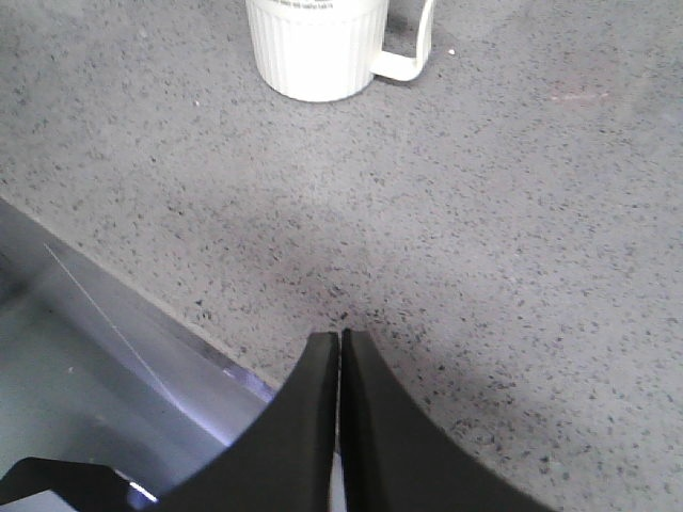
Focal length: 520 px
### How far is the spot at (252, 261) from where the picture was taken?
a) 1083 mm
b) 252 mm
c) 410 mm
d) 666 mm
b

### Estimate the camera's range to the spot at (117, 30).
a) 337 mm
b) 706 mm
a

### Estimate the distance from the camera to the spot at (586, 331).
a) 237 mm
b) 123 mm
a

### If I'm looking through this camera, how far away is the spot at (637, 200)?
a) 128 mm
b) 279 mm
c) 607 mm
b

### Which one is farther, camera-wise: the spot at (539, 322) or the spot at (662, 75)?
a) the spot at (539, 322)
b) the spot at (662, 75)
b

